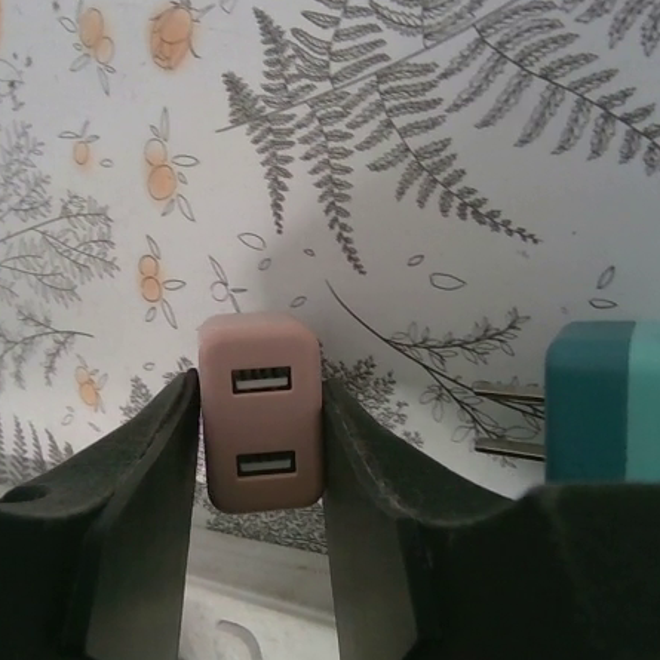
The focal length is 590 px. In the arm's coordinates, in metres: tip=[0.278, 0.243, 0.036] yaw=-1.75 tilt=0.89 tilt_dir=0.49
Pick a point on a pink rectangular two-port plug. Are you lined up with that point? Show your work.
Pink rectangular two-port plug: at (260, 435)
Spot straight below the gripper: (314, 367)
Offset right in the picture ≈ 0.014 m (as if seen from straight overhead; perspective puts the point's pixel left of the landing spot)
Offset up in the picture ≈ -0.003 m
Picture right, in the arm's axes = (cos(yaw), sin(yaw)) = (cos(-1.75), sin(-1.75)) = (-0.178, -0.984)
Picture up, in the arm's axes = (-sin(yaw), cos(yaw)) = (0.984, -0.178)
Move = offset right × picture right + offset up × picture up = 0.014 × (-0.178, -0.984) + (-0.003) × (0.984, -0.178) = (-0.005, -0.013) m
Goal = tip + move = (0.278, 0.243) + (-0.005, -0.013) = (0.273, 0.230) m
Length of the move = √((-0.005)² + (-0.013)²) = 0.014 m
Lined up (within 0.02 m)? 0.014 < 0.02, so yes
